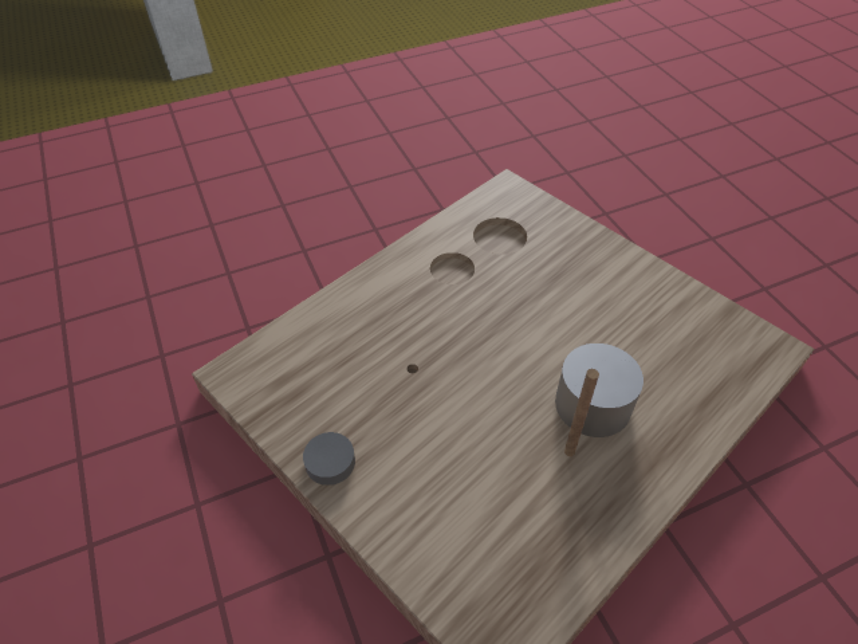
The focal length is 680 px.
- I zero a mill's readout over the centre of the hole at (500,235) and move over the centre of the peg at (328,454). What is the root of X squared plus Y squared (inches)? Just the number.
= 6.3
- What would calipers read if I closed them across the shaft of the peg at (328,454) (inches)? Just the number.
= 0.8
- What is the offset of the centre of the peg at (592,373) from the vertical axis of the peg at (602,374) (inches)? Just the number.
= 1.1
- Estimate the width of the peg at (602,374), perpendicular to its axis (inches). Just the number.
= 1.3
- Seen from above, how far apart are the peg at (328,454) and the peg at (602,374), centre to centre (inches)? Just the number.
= 4.6
